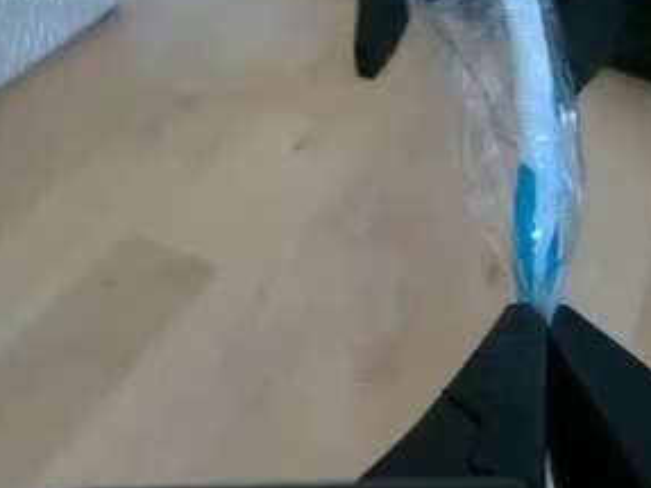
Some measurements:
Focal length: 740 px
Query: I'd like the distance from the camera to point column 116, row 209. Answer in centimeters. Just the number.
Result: 37.4
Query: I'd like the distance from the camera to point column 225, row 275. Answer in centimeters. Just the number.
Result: 34.8
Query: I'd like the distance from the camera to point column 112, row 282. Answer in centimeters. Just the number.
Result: 34.4
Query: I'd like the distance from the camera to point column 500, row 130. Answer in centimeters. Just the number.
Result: 11.4
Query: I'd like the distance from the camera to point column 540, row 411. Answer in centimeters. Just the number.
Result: 7.1
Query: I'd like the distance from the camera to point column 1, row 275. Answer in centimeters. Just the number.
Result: 34.5
